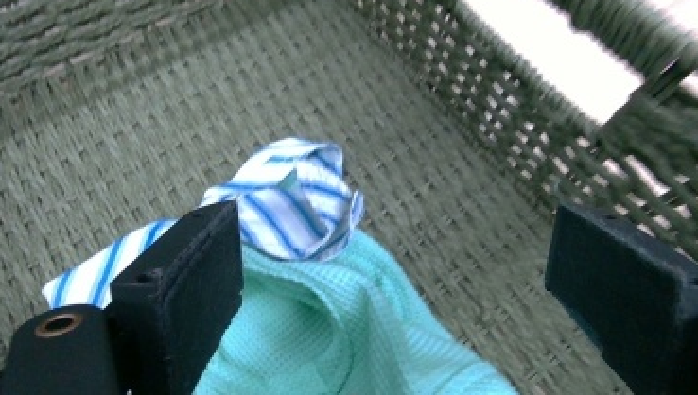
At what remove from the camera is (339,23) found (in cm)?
26.6

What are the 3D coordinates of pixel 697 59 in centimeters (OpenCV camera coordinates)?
(9.3, -3.7, 10.6)

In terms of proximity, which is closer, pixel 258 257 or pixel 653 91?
pixel 653 91

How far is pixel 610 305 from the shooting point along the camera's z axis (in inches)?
3.05

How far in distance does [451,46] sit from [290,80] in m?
0.100

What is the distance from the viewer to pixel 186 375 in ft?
0.240

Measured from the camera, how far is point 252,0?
279 millimetres

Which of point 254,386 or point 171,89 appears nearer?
point 254,386

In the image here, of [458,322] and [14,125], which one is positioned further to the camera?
[14,125]

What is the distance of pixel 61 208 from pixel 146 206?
0.152 feet

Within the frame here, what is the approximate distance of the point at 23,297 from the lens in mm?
203

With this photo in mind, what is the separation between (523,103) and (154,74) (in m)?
0.215

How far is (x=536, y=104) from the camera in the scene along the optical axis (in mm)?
169

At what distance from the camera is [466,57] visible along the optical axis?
19.2 cm

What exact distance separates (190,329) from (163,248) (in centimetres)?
1.6

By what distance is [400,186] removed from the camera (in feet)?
0.717

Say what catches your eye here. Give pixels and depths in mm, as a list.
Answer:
- smoother striped blue-and-white cloth [290, 203]: 174 mm

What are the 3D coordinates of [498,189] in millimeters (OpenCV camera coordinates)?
(79, -4, 215)
